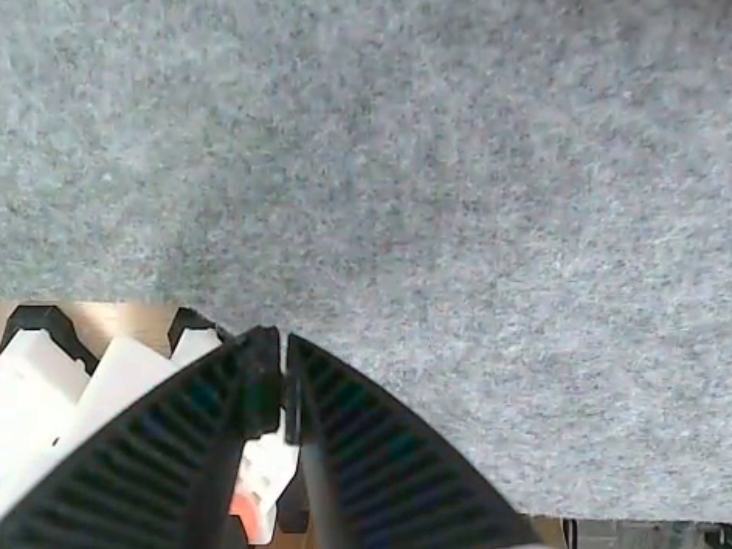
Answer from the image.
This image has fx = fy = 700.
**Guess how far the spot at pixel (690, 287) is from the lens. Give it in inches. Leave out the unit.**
8.0

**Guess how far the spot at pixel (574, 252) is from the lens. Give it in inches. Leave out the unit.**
7.8

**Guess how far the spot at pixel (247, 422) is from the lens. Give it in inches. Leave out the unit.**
4.7

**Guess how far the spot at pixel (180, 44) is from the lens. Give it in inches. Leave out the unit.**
6.7

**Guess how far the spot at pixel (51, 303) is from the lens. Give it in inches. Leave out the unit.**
8.7

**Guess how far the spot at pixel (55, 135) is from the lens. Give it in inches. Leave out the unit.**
7.3

